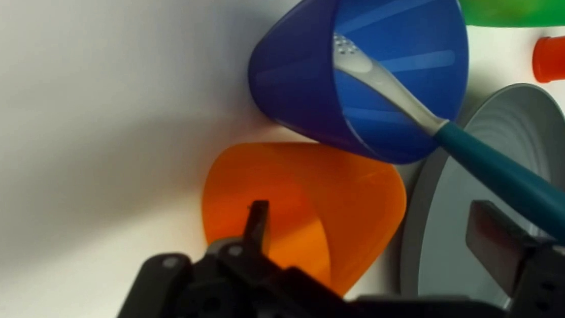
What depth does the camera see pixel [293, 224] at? 5.6 inches.
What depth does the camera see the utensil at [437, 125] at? 5.8 inches.
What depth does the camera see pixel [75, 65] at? 5.8 inches.
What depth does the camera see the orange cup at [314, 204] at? 5.2 inches.
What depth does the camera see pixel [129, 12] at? 6.1 inches.
